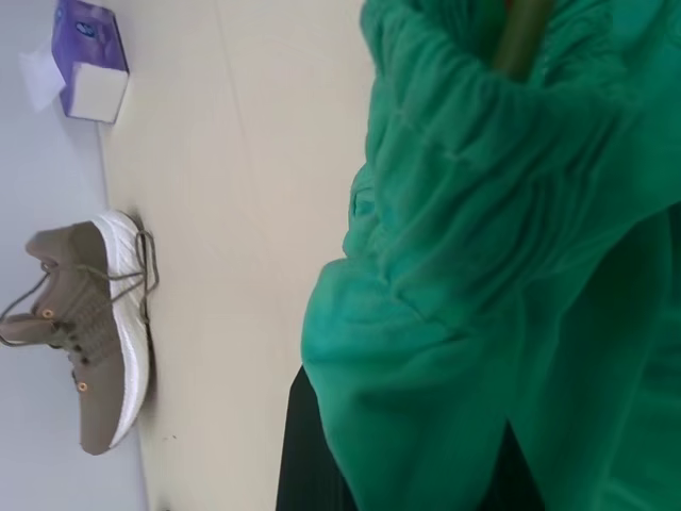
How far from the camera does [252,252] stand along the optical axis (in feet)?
1.01

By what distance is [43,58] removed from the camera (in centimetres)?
53.9

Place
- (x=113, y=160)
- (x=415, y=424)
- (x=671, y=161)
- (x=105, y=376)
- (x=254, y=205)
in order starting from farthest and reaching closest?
(x=113, y=160)
(x=105, y=376)
(x=254, y=205)
(x=671, y=161)
(x=415, y=424)

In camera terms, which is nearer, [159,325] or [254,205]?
[254,205]

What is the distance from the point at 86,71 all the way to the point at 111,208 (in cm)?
18.4

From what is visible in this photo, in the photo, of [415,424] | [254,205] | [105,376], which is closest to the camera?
[415,424]

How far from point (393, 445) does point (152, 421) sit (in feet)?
1.73

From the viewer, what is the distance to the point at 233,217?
1.073 feet

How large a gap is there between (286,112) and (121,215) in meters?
0.32

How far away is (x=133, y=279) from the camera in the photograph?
0.48 m

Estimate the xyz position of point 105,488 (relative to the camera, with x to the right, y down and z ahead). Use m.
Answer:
(-0.287, 0.280, 0.511)

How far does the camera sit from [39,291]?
448 millimetres

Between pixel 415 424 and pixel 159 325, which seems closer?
pixel 415 424

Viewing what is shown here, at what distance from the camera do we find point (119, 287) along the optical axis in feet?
1.55

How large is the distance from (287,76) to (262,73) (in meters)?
0.03

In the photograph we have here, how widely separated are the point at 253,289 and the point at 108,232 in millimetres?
266

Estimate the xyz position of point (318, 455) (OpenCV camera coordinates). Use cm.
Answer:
(-0.3, 2.8, 5.9)

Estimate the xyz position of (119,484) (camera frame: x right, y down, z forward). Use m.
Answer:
(-0.275, 0.282, 0.521)

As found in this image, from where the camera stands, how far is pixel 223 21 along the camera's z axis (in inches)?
12.72

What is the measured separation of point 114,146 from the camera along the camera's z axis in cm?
57.5

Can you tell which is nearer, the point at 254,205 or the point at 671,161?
the point at 671,161

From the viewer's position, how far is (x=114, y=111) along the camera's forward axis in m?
0.56

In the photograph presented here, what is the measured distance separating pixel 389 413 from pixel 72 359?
19.71 inches
